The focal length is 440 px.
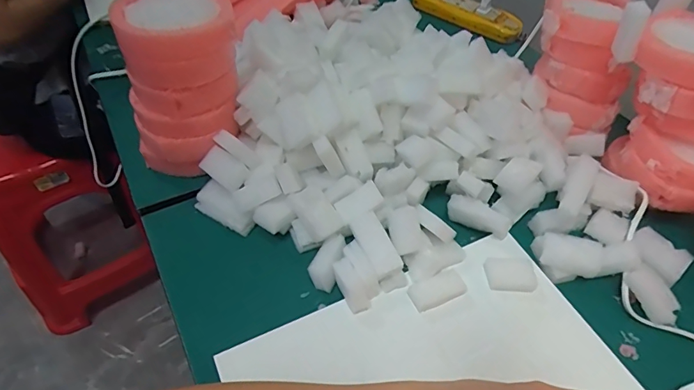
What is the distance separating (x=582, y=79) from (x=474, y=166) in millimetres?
158

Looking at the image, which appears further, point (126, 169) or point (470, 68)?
point (126, 169)

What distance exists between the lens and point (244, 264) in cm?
43.7

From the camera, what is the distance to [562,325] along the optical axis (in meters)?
0.38

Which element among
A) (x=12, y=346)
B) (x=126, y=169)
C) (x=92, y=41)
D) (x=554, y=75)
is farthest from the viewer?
(x=12, y=346)

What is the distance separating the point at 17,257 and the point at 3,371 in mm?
326

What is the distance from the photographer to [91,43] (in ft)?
2.11

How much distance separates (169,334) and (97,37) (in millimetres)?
767

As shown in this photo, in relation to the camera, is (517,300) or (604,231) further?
(604,231)

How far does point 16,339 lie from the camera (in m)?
1.09

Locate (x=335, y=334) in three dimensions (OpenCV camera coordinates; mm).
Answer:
(-10, 117, 372)

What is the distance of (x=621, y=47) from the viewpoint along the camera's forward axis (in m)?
0.43

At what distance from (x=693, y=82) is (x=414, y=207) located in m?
0.27

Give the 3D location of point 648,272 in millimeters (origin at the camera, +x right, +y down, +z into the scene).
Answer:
(275, 70, 402)

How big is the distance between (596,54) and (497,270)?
0.27 metres

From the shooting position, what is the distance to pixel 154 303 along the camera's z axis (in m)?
1.20

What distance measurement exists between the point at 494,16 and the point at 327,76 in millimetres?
374

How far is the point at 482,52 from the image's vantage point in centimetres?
49.6

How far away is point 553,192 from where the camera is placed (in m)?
0.46

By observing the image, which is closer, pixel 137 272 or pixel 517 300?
pixel 517 300

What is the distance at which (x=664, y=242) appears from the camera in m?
0.43

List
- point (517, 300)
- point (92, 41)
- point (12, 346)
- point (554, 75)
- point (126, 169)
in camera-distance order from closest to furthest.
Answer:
point (517, 300) → point (554, 75) → point (92, 41) → point (126, 169) → point (12, 346)

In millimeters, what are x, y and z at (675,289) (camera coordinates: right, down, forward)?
(311, 89, 417)
